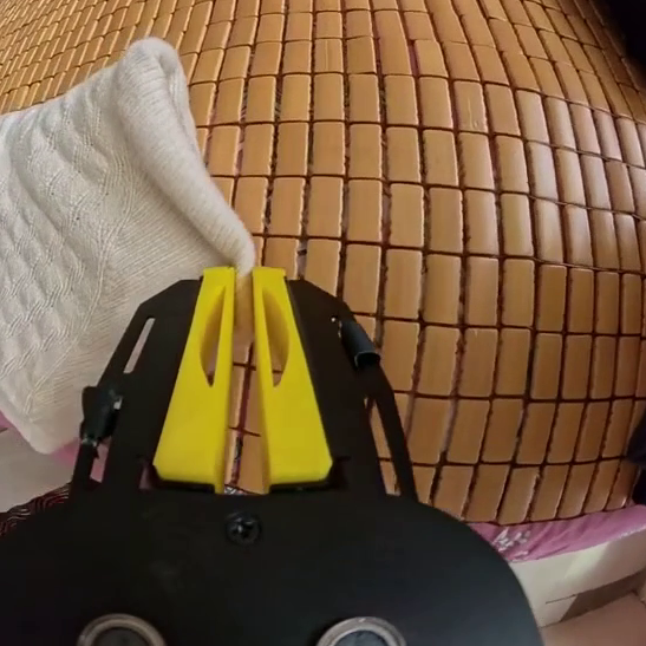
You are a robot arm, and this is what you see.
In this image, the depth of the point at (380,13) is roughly 7 in.
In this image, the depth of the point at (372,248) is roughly 7 in.
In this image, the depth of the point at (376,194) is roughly 7 in.
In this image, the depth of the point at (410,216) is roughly 7 in.
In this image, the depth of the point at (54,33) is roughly 8 in.
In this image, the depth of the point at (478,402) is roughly 7 in.
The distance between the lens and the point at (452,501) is 7 in.
